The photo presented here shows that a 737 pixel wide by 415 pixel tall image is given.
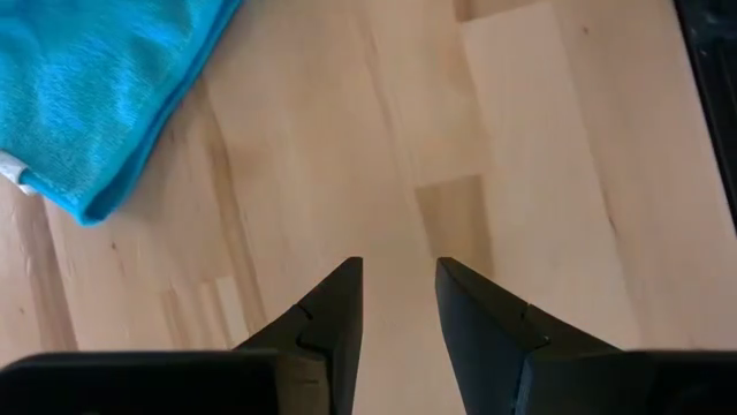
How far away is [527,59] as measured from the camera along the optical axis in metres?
0.17

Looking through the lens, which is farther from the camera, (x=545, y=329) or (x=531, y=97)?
(x=531, y=97)

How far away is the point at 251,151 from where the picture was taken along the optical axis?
0.590 feet

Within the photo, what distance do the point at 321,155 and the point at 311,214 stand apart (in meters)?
0.03

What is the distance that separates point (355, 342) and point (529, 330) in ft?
0.13

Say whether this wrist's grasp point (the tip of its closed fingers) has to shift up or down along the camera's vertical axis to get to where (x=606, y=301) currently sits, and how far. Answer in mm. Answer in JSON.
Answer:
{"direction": "down", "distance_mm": 22}

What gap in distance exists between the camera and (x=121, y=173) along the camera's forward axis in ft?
0.59

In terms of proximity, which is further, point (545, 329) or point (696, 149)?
point (696, 149)

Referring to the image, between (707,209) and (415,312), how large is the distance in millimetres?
140

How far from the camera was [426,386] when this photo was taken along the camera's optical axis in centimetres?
17.3

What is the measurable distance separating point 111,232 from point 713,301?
28.4 cm

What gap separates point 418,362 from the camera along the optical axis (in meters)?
0.17

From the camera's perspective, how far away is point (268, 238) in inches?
7.02

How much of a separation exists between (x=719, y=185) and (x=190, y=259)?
9.73 inches

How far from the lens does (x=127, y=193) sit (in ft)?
0.60

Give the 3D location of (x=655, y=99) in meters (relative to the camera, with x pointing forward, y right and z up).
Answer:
(0.168, 0.129, 0.051)

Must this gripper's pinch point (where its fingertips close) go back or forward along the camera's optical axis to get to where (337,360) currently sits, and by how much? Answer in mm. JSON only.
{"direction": "back", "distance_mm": 46}

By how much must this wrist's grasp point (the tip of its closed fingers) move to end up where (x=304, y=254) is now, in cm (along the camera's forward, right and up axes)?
(6.8, -4.2, -0.1)

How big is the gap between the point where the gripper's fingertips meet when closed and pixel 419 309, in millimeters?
70

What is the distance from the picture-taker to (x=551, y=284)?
170 mm

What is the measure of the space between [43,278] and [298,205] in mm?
136

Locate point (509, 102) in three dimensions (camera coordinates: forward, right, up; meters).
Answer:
(0.172, 0.064, 0.051)

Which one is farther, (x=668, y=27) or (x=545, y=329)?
(x=668, y=27)

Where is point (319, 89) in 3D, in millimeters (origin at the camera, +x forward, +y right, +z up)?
(178, -25, 58)

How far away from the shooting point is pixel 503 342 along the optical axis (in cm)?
6.5
